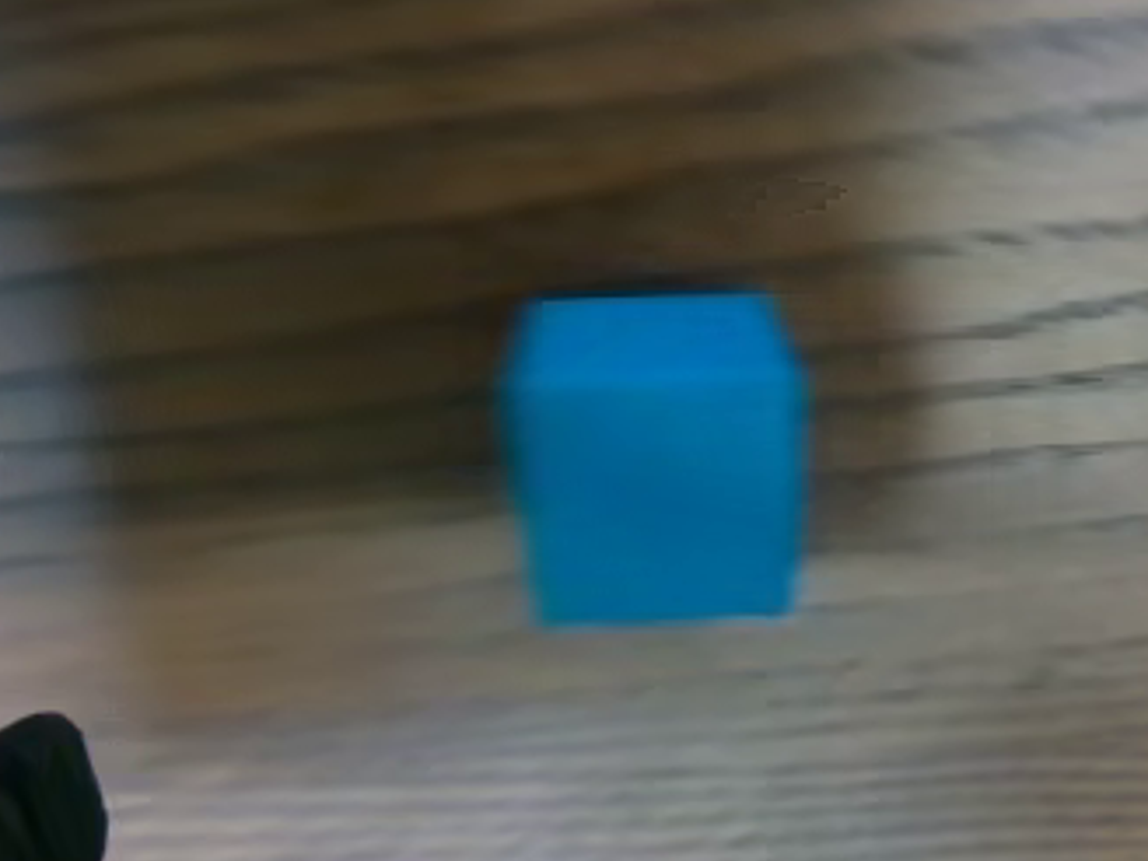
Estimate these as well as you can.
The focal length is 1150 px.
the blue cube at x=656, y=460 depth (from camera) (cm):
10.5
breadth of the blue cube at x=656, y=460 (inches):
1.1
